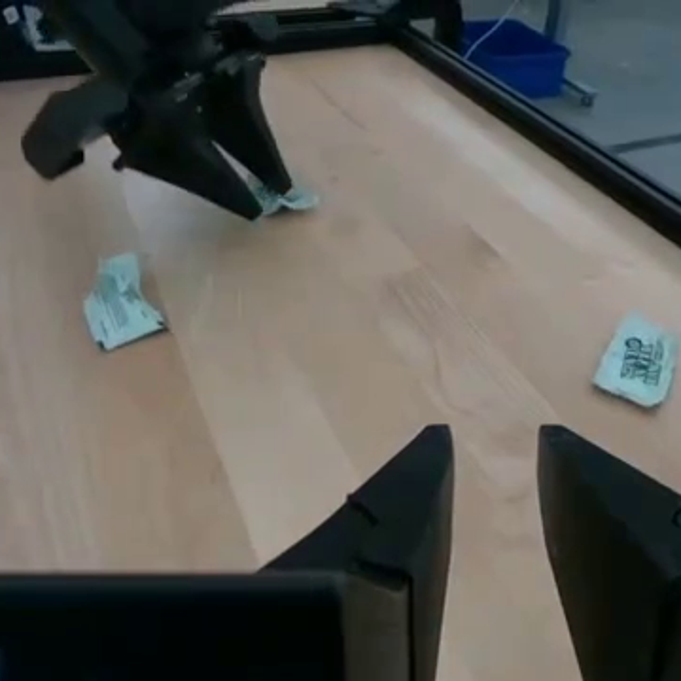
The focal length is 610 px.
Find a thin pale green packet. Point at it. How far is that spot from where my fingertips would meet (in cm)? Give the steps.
Where the fingertips would meet: pixel (492, 449), depth ≈ 10.9 cm
Thin pale green packet: pixel (638, 366), depth ≈ 30.2 cm
Ahead = object depth - fingertip depth = 30.2 - 10.9 = 19.3 cm
Right of the fingertips ≈ 9.1 cm
Down from the fingertips ≈ -0.8 cm
Distance = √(ahead² + right² + down²) = √(19.3² + 9.1² + (-0.8)²) = 21.4 cm
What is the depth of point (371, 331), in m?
0.310
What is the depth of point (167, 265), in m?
0.337
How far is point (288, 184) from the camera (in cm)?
38.6
